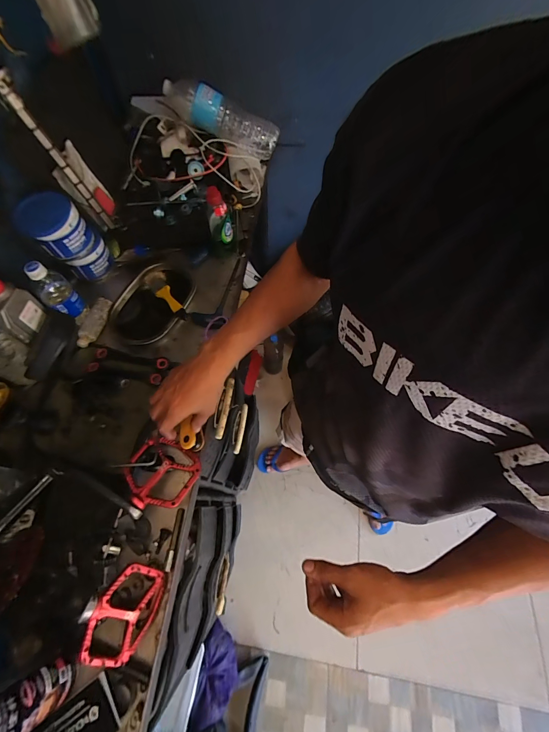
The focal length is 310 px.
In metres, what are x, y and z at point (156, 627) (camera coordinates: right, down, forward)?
(-0.175, 0.377, 0.464)

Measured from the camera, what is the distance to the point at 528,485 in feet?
0.722

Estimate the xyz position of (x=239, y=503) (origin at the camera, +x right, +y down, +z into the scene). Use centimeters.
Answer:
(-15.0, 55.7, 130.0)

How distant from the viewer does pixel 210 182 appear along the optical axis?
2.534 ft

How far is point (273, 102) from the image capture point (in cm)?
77.9

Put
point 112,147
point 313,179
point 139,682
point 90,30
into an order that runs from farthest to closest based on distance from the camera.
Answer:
point 313,179 → point 112,147 → point 139,682 → point 90,30

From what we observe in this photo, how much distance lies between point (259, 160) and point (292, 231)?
0.373m

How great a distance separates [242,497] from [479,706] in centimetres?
98.5

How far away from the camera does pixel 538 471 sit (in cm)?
20.7

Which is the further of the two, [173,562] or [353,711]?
[353,711]

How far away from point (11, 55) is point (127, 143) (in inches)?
13.23

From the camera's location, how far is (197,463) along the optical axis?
523mm

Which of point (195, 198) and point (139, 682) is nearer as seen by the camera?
point (139, 682)

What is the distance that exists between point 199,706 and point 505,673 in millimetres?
1011

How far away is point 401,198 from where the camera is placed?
179 millimetres

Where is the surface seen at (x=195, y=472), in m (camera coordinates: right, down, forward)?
(-0.134, 0.174, 0.520)

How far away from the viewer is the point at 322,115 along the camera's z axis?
2.791 ft

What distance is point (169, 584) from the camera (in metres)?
0.485

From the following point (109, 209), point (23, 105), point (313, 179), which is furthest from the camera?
point (313, 179)

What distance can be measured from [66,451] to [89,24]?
24.57 inches

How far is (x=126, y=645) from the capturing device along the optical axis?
0.434m

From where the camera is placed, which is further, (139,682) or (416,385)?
(139,682)

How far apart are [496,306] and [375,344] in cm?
8.7
